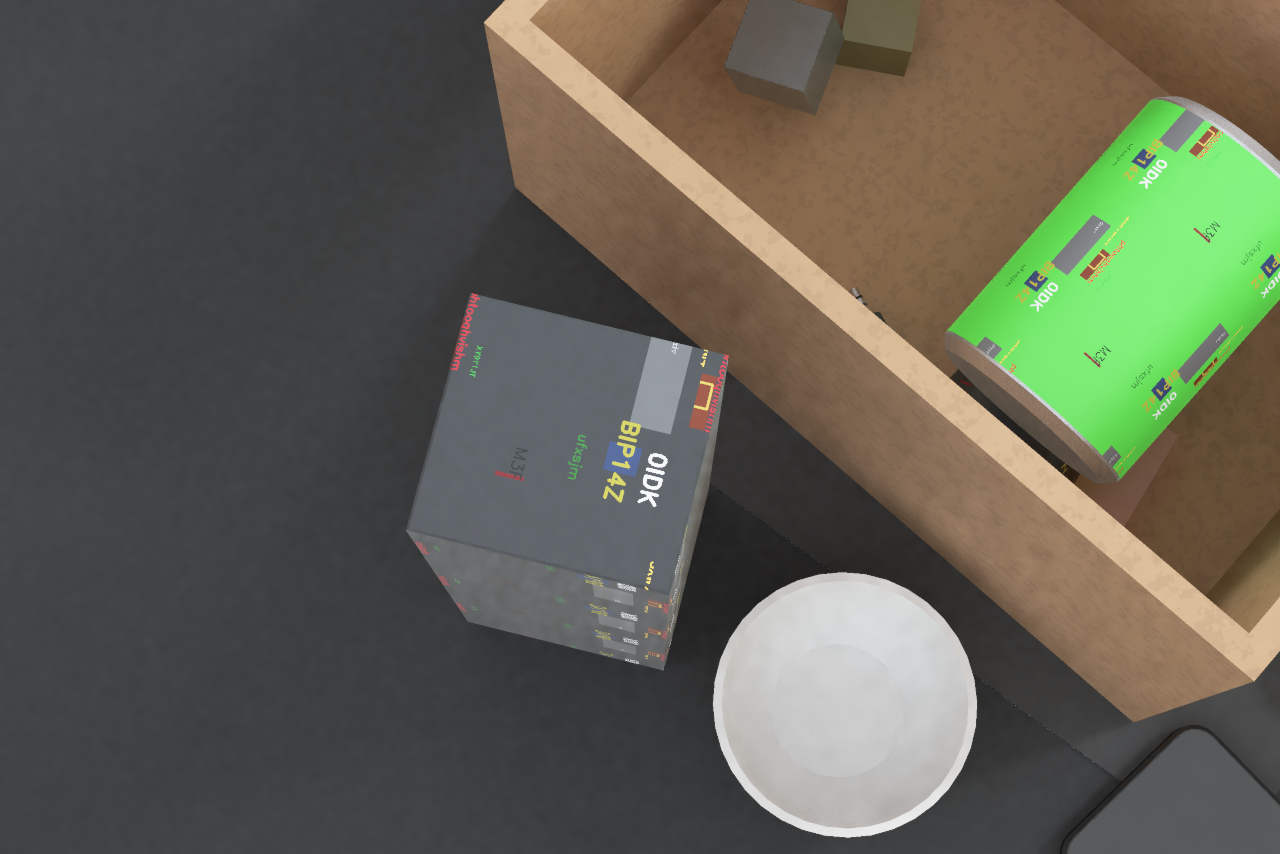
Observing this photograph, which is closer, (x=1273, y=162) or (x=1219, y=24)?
(x=1273, y=162)

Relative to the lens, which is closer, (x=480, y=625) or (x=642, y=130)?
(x=642, y=130)

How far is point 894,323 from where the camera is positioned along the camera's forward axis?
0.864m

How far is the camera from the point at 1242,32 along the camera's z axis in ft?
2.623

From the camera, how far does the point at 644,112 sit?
0.880m

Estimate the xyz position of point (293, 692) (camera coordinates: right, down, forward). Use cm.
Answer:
(-12.5, 9.6, 84.2)

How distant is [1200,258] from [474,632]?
29.1 centimetres

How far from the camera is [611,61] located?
2.696 ft

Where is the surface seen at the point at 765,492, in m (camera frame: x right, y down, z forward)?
(0.046, 0.024, 0.855)

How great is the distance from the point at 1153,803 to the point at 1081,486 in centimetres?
11.4

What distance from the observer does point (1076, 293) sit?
0.732 m

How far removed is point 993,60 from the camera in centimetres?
88.3

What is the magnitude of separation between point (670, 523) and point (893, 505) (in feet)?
0.745

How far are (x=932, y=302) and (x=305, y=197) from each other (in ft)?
0.779

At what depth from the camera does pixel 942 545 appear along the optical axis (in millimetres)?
834

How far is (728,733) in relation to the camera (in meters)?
0.811
